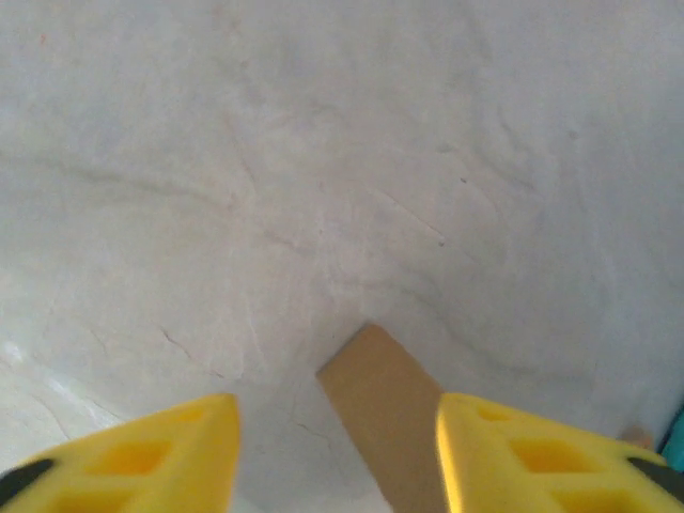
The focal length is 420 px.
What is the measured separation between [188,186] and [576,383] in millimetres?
365

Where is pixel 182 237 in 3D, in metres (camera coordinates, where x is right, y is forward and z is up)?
(-0.084, 0.228, 0.011)

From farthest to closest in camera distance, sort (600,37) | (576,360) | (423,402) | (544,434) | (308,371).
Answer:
(576,360)
(600,37)
(308,371)
(423,402)
(544,434)

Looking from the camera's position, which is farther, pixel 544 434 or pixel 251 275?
pixel 251 275

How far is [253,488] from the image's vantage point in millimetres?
281

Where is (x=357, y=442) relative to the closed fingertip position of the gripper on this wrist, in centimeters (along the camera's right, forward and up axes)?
(1.0, 11.9, -5.9)

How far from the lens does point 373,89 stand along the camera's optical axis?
0.247 meters

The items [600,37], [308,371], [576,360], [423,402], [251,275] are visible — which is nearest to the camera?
[423,402]

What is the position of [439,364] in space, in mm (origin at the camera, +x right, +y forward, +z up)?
(78, 313, -80)

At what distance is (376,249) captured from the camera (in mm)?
272

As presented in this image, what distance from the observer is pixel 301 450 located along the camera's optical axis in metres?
0.287

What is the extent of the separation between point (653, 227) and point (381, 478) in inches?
13.20

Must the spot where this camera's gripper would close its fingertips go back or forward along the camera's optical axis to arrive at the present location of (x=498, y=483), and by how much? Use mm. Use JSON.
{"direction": "back", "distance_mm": 32}

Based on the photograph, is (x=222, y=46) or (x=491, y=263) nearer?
(x=222, y=46)

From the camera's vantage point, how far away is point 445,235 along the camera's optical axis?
288mm

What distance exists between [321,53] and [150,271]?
0.500 feet

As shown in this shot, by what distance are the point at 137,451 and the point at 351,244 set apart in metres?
0.204

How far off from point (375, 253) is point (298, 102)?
0.104 meters

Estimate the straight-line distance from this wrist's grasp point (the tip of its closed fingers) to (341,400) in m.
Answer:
0.158

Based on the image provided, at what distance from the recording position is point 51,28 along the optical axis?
0.617 ft

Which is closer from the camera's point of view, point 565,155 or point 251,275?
point 251,275

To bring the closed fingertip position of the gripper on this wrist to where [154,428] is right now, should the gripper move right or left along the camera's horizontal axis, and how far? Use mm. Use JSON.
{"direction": "left", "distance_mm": 33}

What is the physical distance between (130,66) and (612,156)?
0.342 metres

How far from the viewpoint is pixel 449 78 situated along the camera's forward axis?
263 millimetres

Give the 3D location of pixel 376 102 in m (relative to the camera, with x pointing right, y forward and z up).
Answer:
(0.024, 0.250, 0.093)

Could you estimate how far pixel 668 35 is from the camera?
319 millimetres

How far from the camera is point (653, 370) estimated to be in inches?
16.21
